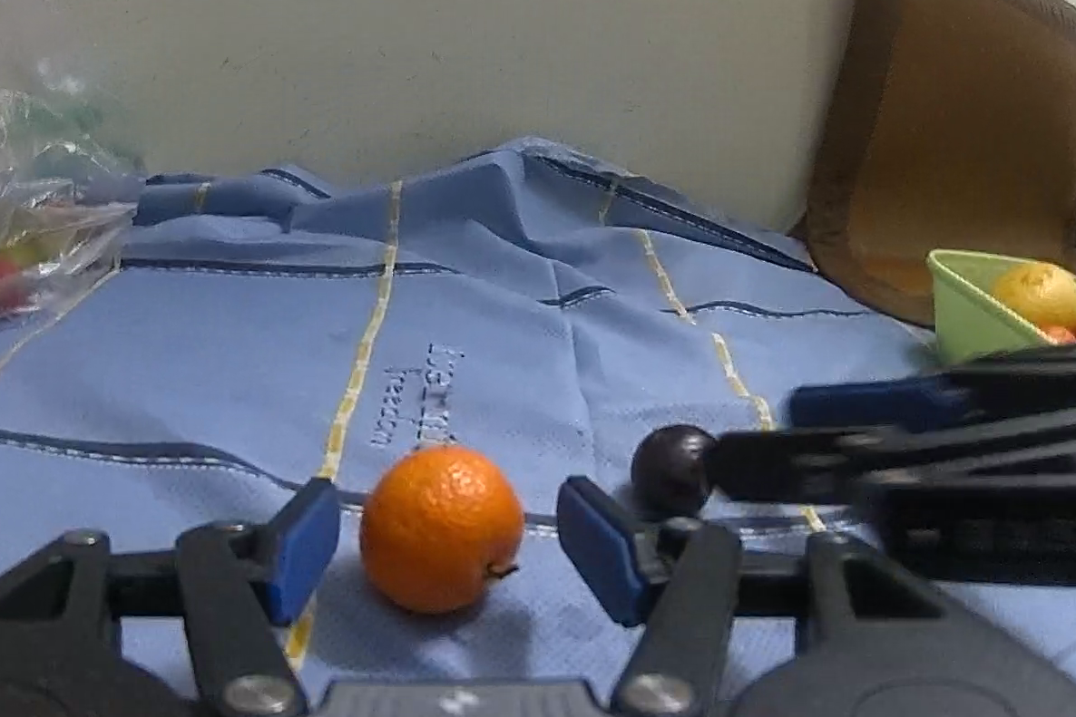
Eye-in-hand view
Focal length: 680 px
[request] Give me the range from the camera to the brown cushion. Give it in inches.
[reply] 15.9 inches
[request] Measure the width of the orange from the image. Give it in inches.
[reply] 1.6 inches
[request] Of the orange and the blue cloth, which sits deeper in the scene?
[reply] the blue cloth
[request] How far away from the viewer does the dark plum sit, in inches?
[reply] 7.4 inches
